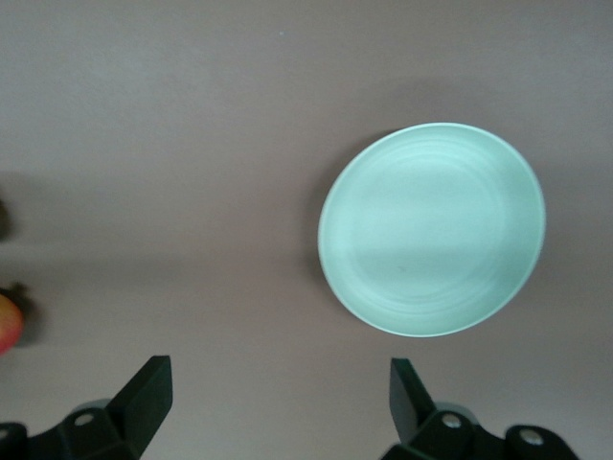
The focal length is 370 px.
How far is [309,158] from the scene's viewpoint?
374 mm

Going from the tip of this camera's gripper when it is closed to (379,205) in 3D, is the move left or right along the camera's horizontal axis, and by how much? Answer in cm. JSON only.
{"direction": "right", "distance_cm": 8.4}

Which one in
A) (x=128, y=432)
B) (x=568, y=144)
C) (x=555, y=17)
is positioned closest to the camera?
(x=128, y=432)

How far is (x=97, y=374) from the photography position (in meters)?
0.45

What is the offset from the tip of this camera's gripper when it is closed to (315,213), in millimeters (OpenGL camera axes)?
(18, 79, -227)

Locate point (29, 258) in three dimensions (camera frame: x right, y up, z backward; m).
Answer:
(-0.312, -0.030, -0.409)

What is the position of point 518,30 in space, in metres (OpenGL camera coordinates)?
(0.194, 0.186, -0.340)

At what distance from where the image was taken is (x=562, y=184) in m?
0.38

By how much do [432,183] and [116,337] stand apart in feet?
1.31

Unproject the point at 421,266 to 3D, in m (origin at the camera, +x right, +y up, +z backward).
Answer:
(0.122, -0.038, -0.401)

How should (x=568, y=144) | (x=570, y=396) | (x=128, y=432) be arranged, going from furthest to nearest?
(x=570, y=396), (x=568, y=144), (x=128, y=432)

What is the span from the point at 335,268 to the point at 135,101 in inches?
10.27

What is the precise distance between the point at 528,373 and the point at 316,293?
277 millimetres

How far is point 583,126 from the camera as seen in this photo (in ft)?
1.19

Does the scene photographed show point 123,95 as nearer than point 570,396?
Yes

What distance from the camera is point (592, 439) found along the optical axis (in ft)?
1.53

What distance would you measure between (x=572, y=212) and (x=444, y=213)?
0.14 metres

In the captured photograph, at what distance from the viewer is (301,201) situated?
387 mm

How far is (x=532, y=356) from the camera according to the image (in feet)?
1.43

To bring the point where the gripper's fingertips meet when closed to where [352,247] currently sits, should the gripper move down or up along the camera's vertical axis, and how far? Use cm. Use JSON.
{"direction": "up", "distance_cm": 4.3}

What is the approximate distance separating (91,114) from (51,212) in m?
0.12

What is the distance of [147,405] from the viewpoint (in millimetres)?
127

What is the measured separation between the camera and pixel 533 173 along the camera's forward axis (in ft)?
1.24

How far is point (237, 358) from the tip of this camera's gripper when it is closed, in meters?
0.30

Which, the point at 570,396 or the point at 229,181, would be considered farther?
the point at 570,396

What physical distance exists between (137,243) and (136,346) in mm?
130
